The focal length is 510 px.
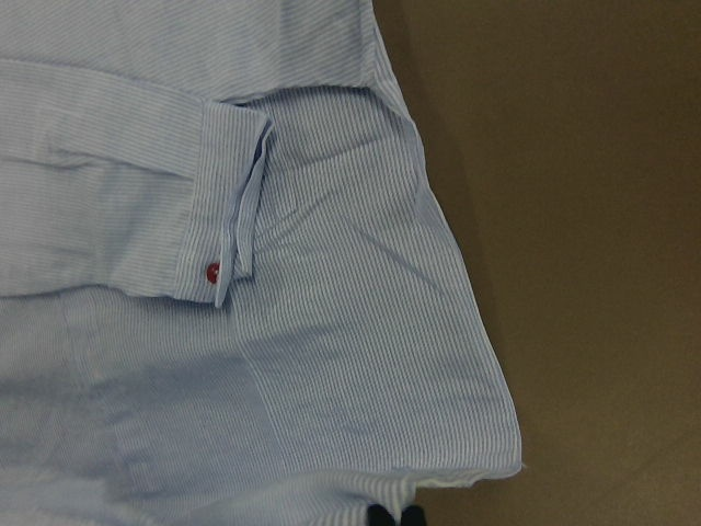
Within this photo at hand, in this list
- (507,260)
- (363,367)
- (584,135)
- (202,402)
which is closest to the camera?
(584,135)

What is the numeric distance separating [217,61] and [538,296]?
0.714 ft

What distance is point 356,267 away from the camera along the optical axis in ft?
0.944

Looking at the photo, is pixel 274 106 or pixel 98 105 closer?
pixel 274 106

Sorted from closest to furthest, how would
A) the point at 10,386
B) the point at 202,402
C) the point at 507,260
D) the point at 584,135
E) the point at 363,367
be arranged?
1. the point at 584,135
2. the point at 507,260
3. the point at 363,367
4. the point at 202,402
5. the point at 10,386

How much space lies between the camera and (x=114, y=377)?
1.153ft

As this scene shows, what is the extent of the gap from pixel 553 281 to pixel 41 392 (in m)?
0.365

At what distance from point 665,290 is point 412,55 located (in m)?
0.173

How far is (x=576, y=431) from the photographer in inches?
10.86

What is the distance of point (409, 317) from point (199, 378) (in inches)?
5.77

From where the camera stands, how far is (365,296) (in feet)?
0.949

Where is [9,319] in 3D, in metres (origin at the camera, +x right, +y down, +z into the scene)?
(-0.247, 0.042, 0.364)

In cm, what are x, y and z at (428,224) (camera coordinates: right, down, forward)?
(4.1, -2.0, 27.2)

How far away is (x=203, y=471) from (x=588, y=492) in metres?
0.245

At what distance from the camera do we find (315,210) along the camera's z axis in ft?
0.941

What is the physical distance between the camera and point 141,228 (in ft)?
1.049

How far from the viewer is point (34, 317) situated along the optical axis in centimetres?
35.8

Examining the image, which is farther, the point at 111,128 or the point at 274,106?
the point at 111,128

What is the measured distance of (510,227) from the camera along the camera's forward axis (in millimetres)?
263

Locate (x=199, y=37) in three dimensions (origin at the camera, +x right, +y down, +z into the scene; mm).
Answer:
(-85, -126, 284)

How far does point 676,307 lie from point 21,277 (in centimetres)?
40.4

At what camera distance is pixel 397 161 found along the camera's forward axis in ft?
0.884

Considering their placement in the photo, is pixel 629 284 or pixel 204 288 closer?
pixel 629 284
